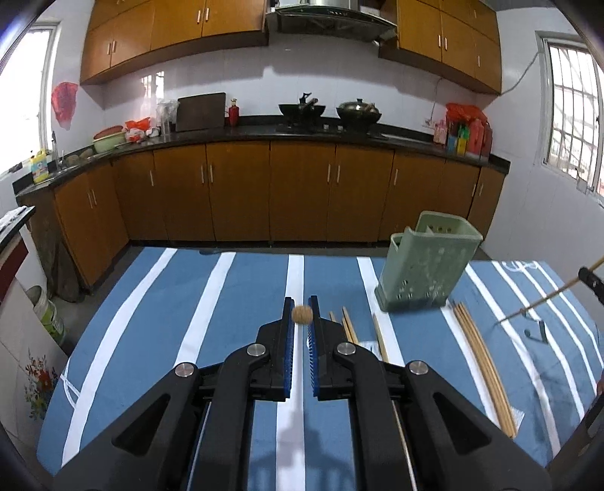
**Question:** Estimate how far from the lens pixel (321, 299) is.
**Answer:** about 0.36m

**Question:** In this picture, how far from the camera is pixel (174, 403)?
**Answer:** about 0.05m

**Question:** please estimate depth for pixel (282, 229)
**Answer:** about 1.56m

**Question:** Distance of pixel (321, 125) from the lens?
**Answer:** about 1.47m

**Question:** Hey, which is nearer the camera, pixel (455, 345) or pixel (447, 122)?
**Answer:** pixel (455, 345)

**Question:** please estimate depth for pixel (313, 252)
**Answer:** about 1.61m

